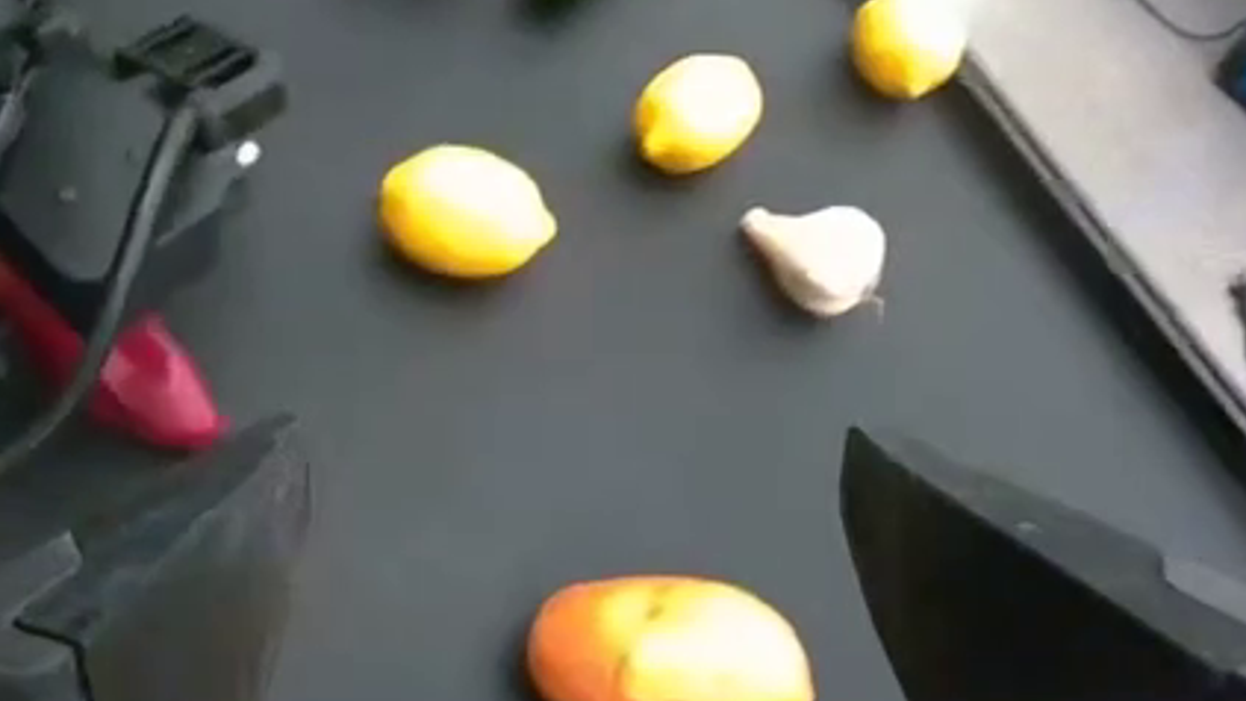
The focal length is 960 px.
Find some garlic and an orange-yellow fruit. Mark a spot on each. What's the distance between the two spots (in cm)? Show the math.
Garlic: pixel (826, 245), depth: about 42.4 cm
Orange-yellow fruit: pixel (667, 664), depth: about 29.2 cm
Offset in the image plane: about 16.4 cm
Depth offset = 42.4 - 29.2 = 13.2 cm
Total distance = sqrt(offset in the image plane^2 + depth offset^2) = sqrt(16.4^2 + 13.2^2) = 21.1 cm
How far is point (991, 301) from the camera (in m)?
0.480
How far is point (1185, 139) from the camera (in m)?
2.040
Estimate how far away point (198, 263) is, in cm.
27.0
